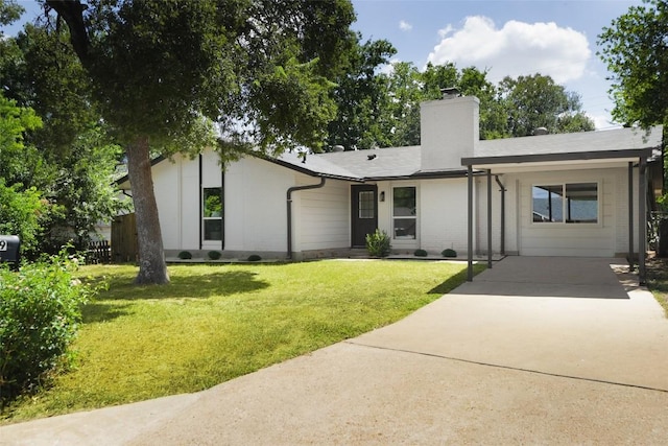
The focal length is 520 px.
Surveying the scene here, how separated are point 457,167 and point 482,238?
2435 millimetres

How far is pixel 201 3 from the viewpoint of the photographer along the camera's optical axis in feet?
27.9

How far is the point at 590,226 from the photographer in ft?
48.8

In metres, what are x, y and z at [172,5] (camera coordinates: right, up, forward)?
(-2.56, 3.45, 8.25)

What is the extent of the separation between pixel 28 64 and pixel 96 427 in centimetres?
1020

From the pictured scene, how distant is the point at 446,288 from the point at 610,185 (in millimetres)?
8000

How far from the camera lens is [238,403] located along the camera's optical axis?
157 inches

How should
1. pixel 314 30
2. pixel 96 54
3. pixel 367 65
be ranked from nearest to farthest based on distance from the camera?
pixel 96 54 → pixel 314 30 → pixel 367 65

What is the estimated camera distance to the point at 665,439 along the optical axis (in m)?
3.25

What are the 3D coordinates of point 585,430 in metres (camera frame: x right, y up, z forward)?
(1.64, -1.36, 3.39)

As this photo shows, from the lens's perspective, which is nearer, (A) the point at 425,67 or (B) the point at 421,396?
(B) the point at 421,396

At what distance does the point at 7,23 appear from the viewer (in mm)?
19562

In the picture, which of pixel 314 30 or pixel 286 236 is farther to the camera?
pixel 286 236

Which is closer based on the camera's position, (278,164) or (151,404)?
(151,404)

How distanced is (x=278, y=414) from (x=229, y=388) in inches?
28.8

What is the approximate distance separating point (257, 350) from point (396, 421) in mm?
2151

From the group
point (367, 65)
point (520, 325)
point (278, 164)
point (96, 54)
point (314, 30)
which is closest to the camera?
point (520, 325)

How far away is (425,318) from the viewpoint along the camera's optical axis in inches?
273

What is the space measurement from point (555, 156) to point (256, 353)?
7.09 meters

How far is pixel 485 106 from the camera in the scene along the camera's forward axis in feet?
120

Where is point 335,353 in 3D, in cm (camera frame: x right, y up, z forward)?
(2, -133, 529)

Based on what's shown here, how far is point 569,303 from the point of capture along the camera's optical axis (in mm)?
7875

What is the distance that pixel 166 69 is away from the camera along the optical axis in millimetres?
8328
